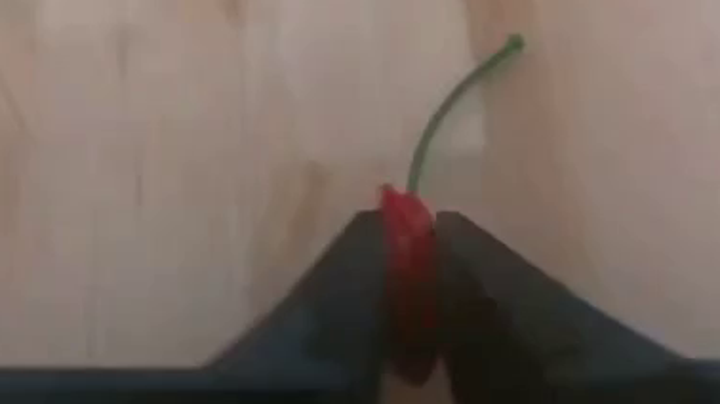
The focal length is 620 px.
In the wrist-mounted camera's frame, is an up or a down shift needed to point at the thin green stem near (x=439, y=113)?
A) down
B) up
B) up
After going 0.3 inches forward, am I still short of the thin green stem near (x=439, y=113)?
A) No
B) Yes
B) Yes
